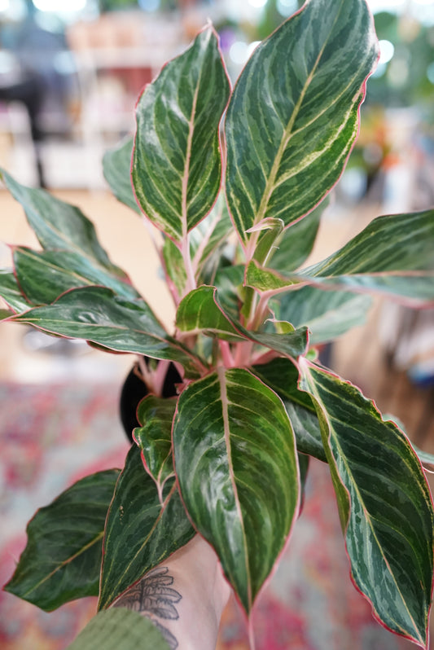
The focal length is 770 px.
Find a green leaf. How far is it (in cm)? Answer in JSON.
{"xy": [238, 473], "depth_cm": 48.3}
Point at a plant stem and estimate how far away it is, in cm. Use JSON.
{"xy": [188, 265], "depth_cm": 58.4}
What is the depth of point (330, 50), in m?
0.513
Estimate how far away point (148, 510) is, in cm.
54.9
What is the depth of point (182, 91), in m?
0.543
